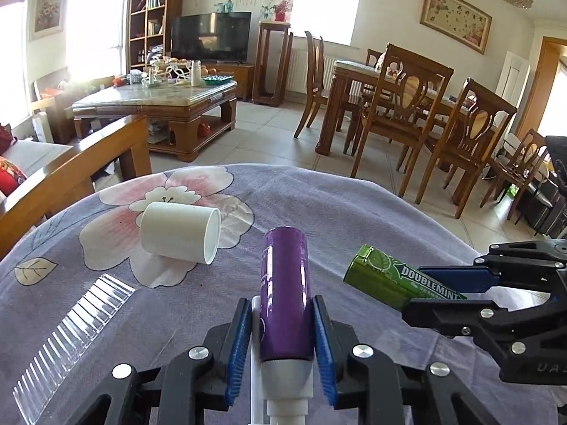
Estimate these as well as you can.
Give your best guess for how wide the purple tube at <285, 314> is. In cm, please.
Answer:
about 2.3 centimetres
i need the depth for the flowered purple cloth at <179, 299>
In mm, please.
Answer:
about 161 millimetres
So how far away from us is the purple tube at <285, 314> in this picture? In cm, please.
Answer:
about 10.6 centimetres
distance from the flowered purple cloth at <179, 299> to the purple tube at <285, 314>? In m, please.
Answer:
about 0.089 metres
